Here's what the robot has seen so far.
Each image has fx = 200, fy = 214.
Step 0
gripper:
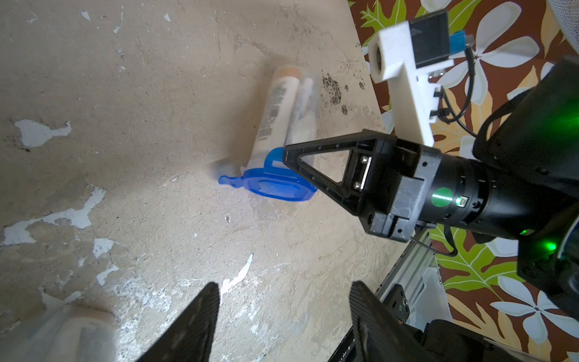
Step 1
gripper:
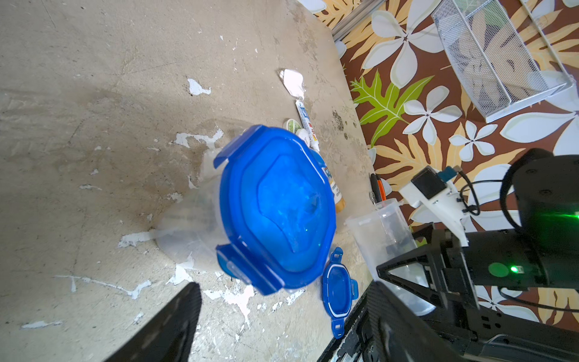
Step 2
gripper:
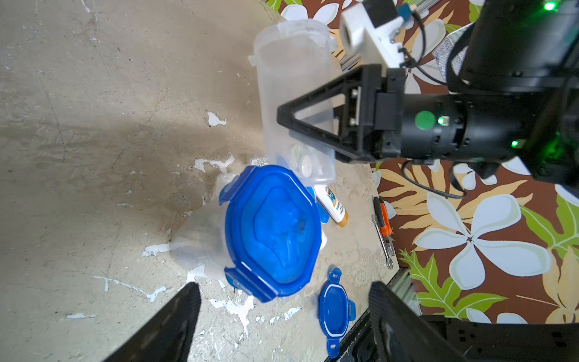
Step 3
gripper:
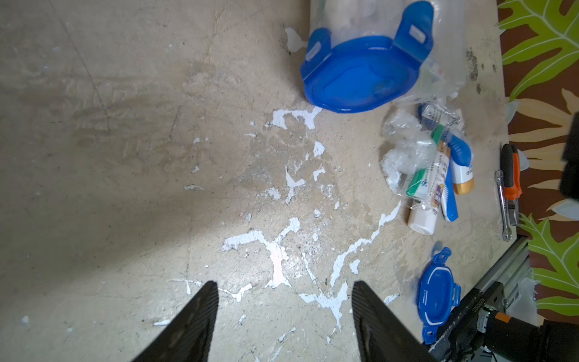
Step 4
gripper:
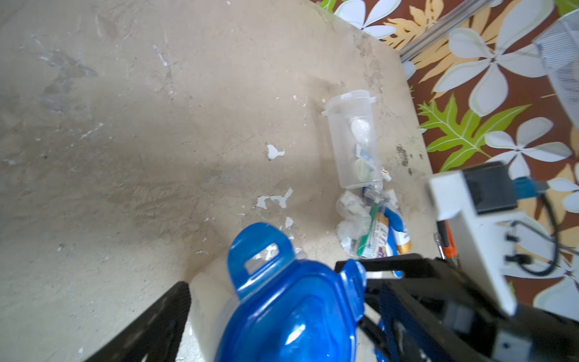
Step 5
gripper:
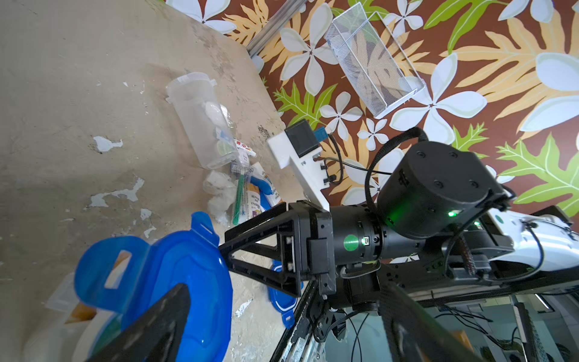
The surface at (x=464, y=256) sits 19.2 centimetres from the camera.
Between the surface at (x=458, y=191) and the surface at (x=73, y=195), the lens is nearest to the surface at (x=458, y=191).
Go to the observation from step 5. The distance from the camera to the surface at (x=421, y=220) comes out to 15.9 centimetres.
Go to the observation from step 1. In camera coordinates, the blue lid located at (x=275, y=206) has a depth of 10.3 centimetres.
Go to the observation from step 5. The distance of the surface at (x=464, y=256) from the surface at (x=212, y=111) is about 37.9 centimetres.
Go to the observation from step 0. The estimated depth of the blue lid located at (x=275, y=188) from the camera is 21.0 centimetres.
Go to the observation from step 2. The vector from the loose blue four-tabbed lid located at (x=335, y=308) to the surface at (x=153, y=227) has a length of 32.8 centimetres.
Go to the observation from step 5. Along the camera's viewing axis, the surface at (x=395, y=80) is 61.5 centimetres out.
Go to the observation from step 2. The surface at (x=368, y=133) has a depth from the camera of 16.1 centimetres.
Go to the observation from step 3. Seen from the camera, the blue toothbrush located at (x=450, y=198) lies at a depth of 31.4 centimetres.
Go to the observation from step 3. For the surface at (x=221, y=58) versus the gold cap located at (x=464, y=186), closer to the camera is the surface at (x=221, y=58).
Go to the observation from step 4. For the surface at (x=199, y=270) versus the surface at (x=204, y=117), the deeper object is the surface at (x=204, y=117).
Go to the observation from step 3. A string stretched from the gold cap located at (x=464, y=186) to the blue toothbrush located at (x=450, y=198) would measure 2.4 centimetres.
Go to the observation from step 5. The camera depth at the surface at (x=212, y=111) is 34.7 centimetres.
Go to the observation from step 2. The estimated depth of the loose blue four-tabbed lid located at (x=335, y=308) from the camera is 37.2 centimetres.
